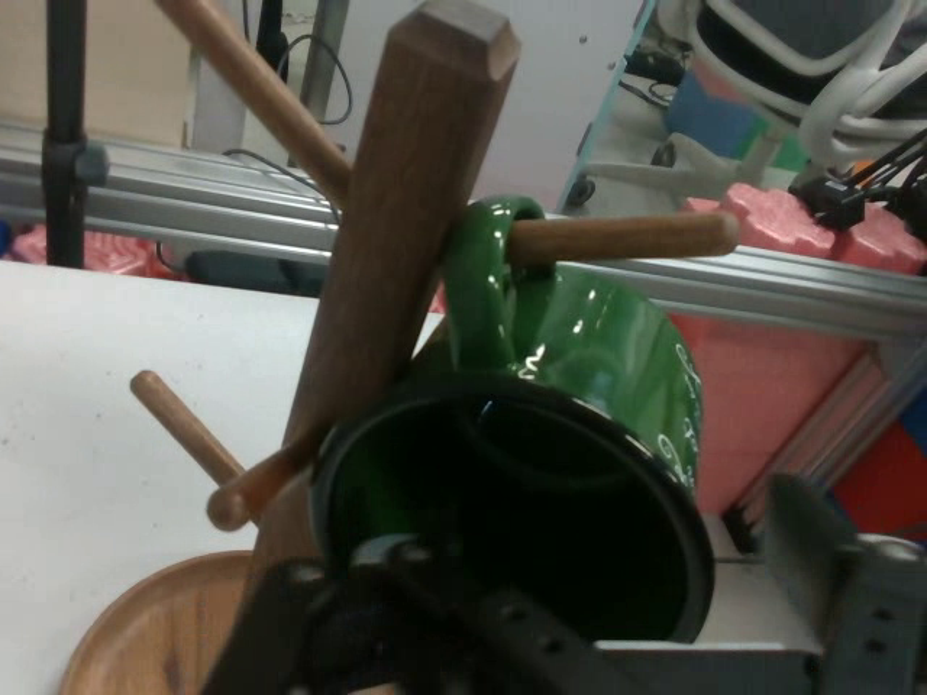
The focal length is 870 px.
From one end to the other, the peg at [623, 236] is roughly 5.0cm.
Looking through the camera, the peg at [623, 236] is about 18.5cm away.
